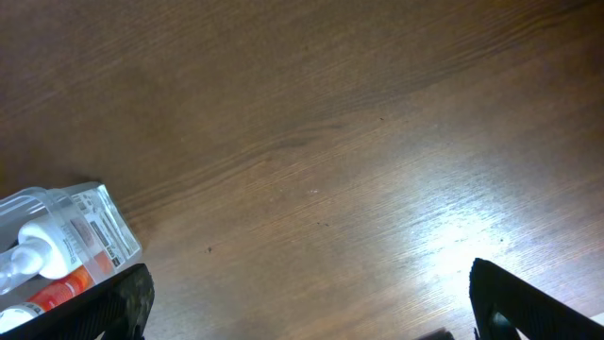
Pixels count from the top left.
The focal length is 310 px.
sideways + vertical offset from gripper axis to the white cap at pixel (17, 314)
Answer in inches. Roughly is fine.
Aligning the claw with the white cap at pixel (17, 314) in the end effector's frame takes 9 in to the left and 6 in down.
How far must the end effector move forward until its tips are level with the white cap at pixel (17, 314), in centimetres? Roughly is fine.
For the fingertips to be even with the white cap at pixel (17, 314), the arm must advance 11 cm.
